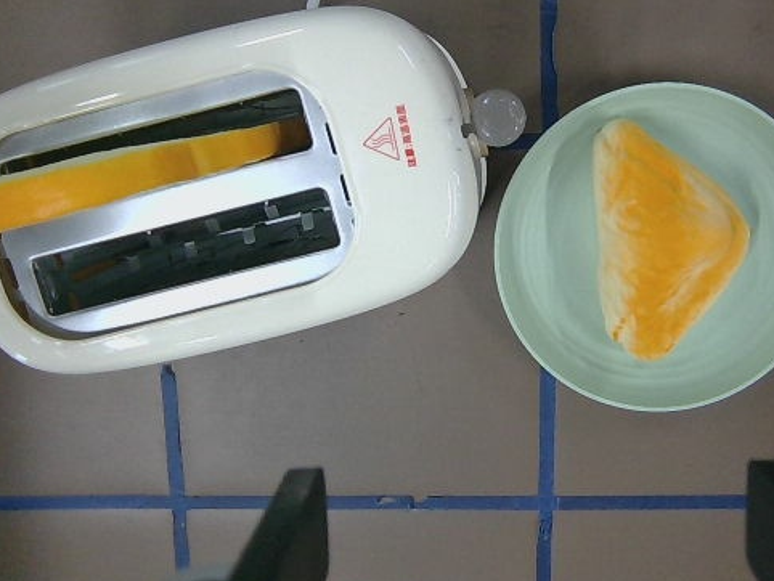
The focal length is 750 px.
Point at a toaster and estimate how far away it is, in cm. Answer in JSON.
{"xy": [394, 264], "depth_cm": 30.5}
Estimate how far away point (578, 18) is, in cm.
44.0
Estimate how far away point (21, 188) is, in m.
0.225
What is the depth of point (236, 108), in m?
0.307
